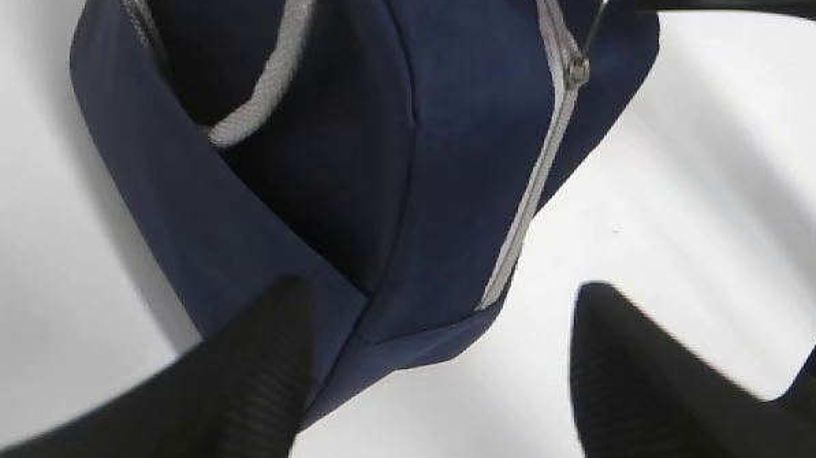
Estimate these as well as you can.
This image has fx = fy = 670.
**you're the gripper. is the zipper less than 30 centimeters from your fingertips?
(a) No
(b) Yes**
b

**How much does the wrist need to advance for the fingertips to be even with the bag at 338,90?
(a) 3.3 centimeters
(b) 4.6 centimeters
(c) 6.5 centimeters
(d) 9.1 centimeters**
d

**How far left or right should I steer the arm to line up with the bag at 338,90?
(a) right: 3.2 centimeters
(b) left: 3.2 centimeters**
b

